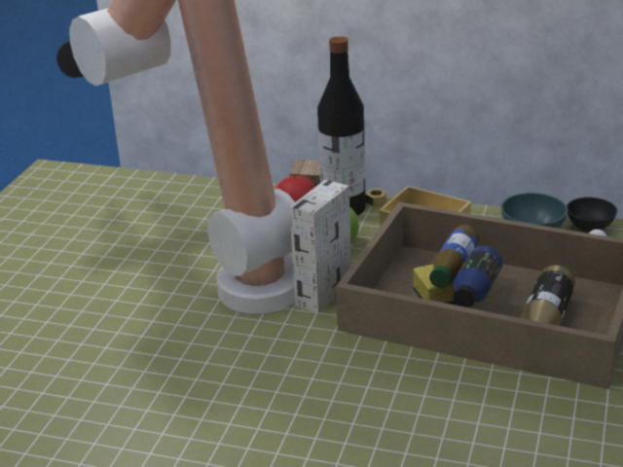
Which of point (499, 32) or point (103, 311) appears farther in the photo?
point (499, 32)

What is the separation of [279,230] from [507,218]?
15.58 inches

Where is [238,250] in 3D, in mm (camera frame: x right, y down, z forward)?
(-104, 24, 1550)

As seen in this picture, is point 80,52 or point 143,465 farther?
point 80,52

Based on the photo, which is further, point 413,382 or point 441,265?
point 441,265

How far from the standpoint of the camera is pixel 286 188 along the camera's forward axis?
5.932ft

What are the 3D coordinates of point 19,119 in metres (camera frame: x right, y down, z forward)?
(-1.027, -0.403, 3.853)

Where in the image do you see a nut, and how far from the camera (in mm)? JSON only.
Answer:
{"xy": [376, 197], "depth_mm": 1861}

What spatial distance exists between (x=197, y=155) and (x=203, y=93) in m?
0.885

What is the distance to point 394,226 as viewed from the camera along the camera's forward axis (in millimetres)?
1685

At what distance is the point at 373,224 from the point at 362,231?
2.8 cm

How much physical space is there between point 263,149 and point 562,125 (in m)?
0.794

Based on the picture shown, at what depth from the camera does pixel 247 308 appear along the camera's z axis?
1591 mm

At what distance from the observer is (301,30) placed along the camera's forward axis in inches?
85.26

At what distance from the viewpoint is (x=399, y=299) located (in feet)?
4.868

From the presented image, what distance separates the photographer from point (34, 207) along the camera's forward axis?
1.913 metres

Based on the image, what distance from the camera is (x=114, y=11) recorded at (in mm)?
1490

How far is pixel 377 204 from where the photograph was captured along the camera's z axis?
73.51 inches
